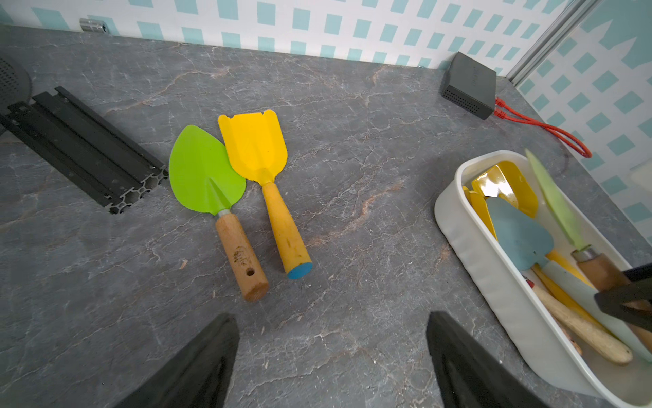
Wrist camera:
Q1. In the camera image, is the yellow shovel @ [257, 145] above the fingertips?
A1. Yes.

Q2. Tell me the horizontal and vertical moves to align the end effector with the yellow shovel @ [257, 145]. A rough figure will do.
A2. The planar move that aligns the end effector with the yellow shovel @ [257, 145] is 90 millimeters left and 13 millimeters up.

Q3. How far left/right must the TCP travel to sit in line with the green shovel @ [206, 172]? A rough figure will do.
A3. The left/right displacement of the green shovel @ [206, 172] relative to the tool tip is 138 millimeters left.

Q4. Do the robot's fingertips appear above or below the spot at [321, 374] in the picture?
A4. In the picture, the robot's fingertips are above the spot at [321, 374].

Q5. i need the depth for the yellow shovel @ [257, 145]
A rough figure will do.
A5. From the lens, the yellow shovel @ [257, 145] is about 285 millimeters away.

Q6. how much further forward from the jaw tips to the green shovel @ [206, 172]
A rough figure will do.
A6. Ignoring sideways offset, the green shovel @ [206, 172] is ahead of the fingertips along the tool axis by 178 millimeters.

